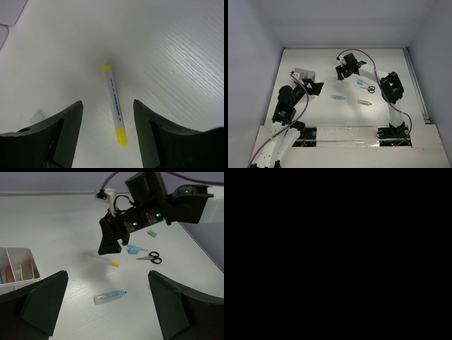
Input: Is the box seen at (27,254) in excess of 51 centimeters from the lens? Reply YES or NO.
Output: NO.
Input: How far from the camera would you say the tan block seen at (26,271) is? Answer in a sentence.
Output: Measured from the camera, the tan block seen at (26,271) is 34 centimeters away.
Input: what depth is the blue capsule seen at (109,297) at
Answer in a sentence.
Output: From where the picture was taken, the blue capsule seen at (109,297) is about 41 centimeters away.
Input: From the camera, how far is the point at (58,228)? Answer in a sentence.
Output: The z-distance from the camera to the point at (58,228) is 49 centimeters.
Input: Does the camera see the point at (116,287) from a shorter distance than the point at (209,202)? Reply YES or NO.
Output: NO.
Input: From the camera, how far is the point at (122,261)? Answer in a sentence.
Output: The distance between the camera and the point at (122,261) comes out to 51 centimeters.
